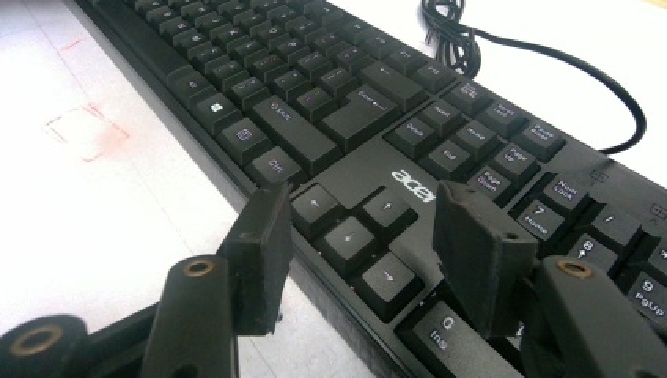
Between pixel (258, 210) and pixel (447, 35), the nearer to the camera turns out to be pixel (258, 210).
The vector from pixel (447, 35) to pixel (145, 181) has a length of 19.9 centimetres.
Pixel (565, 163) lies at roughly 14.5 centimetres from the camera.
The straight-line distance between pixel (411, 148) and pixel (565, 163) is 6.6 centimetres.
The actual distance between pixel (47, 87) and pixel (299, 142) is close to 16.6 centimetres.
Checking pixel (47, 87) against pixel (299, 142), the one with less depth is pixel (299, 142).
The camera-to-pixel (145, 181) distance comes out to 15.9 centimetres.
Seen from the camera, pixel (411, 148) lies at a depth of 14.6 centimetres.
